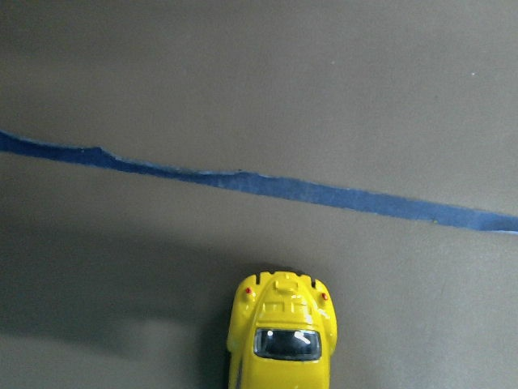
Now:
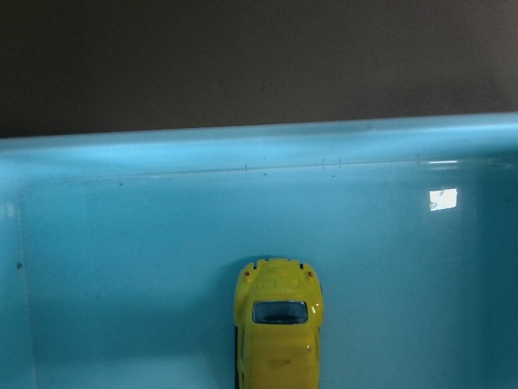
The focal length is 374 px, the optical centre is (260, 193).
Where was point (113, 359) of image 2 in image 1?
out of view
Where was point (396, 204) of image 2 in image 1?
out of view
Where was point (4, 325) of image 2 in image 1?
out of view
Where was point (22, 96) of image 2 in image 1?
out of view
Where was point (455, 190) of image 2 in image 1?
out of view
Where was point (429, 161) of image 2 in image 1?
out of view
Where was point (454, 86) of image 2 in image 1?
out of view
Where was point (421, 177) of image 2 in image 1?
out of view
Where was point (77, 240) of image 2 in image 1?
out of view
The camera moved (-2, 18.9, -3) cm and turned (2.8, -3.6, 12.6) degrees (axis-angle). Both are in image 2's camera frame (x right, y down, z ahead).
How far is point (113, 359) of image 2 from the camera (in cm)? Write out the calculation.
Same point in image 1: out of view, so can't triangulate
Depth by eye ≈ 21.2 cm
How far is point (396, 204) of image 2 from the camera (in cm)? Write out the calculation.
Same point in image 1: out of view, so can't triangulate
Depth by eye ≈ 20.9 cm
